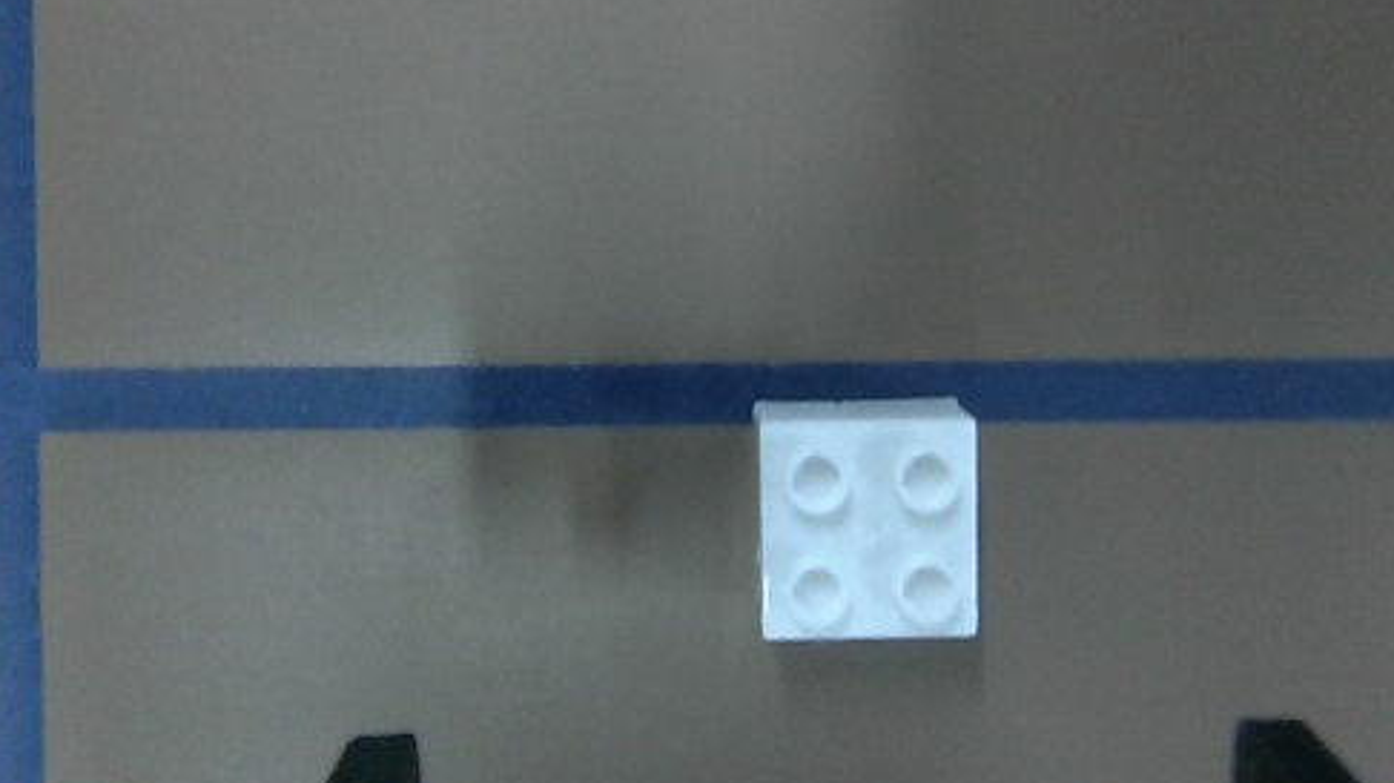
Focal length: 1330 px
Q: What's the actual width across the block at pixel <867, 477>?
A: It's about 3.1 centimeters across.
